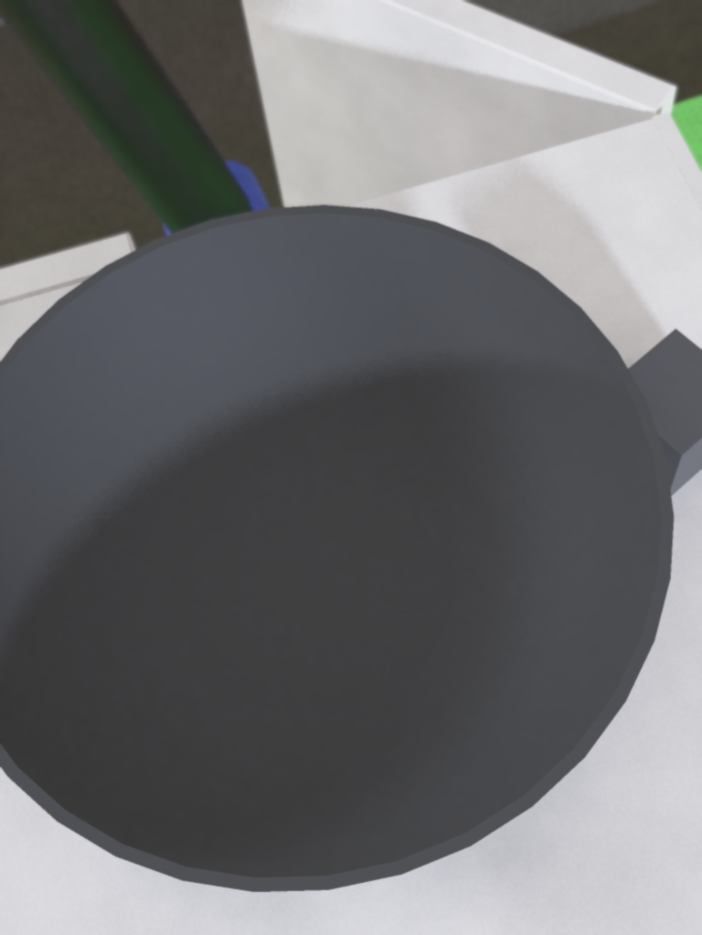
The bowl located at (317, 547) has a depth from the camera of 36 cm.
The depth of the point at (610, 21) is 146 cm.
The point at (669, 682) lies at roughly 33 cm from the camera.
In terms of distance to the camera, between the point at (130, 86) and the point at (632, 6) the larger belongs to the point at (632, 6).
